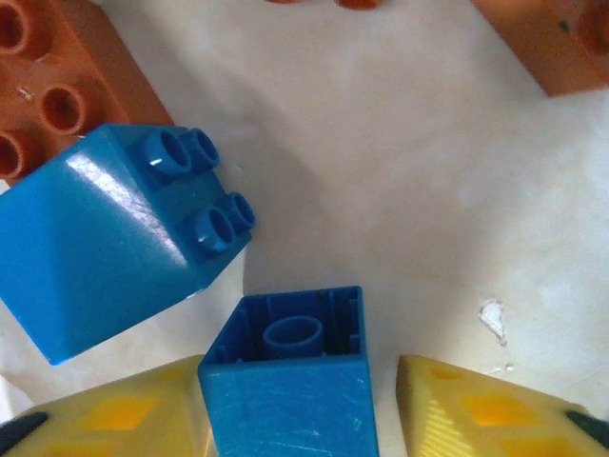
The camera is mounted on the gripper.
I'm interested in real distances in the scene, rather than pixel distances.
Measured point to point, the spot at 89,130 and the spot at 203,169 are 22 mm apart.
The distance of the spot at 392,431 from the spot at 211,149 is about 90 mm.
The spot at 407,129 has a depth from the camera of 84 mm.
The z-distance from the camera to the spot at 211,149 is 85 mm.
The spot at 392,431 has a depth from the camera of 105 mm.
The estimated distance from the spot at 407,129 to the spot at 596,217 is 48 mm.
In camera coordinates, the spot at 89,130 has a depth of 69 mm.
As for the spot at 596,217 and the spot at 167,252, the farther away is the spot at 596,217.
